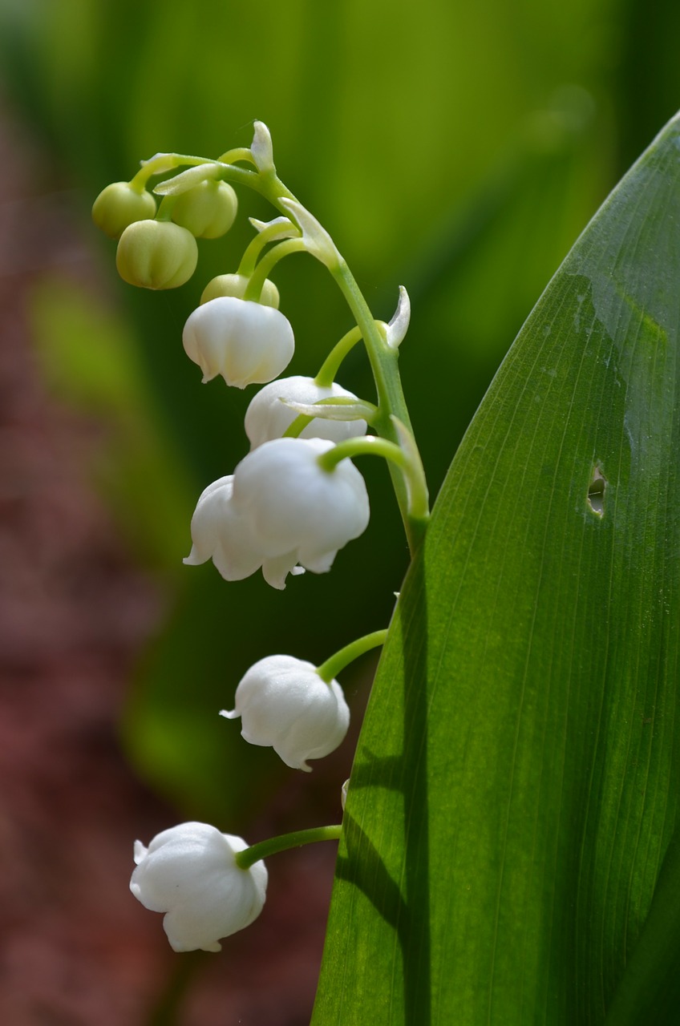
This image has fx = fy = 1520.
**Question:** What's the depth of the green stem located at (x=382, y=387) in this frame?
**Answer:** About 0.103m.

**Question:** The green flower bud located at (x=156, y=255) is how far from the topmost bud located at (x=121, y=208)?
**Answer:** About 0.004m.

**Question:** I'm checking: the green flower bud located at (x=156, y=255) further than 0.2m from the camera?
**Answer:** No.

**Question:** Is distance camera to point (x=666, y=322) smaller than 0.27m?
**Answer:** Yes.

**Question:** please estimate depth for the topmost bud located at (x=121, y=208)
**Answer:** About 0.111m.

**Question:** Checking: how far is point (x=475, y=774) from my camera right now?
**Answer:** About 0.108m.

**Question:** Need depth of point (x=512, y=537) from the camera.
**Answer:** About 0.106m.

